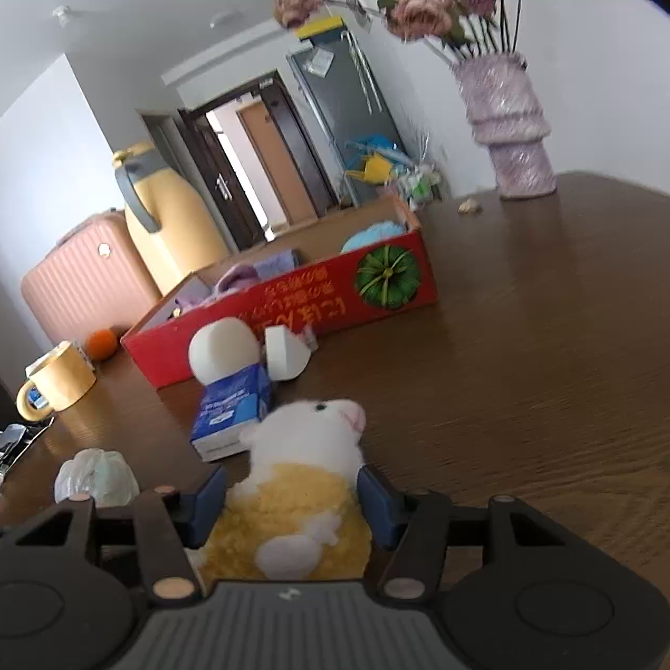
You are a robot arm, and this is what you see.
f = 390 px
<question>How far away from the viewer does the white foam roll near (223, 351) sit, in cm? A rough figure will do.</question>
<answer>approx. 33 cm</answer>
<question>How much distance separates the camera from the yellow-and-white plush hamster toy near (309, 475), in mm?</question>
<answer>approx. 143 mm</answer>
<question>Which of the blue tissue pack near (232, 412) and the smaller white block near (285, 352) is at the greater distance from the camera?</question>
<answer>the smaller white block</answer>
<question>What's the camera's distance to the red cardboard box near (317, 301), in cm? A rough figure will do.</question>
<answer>approx. 35 cm</answer>
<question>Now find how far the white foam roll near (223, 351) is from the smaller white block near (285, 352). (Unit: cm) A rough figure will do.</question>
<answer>approx. 5 cm</answer>
